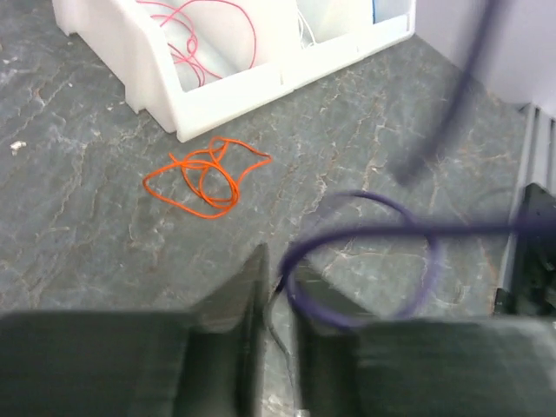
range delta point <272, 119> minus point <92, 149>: 7.7 centimetres
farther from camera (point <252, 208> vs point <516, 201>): point <516, 201>
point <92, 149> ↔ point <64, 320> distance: 23.0 centimetres
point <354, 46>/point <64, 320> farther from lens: point <354, 46>
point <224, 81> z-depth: 23.9 centimetres
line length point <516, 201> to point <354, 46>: 25.1 centimetres
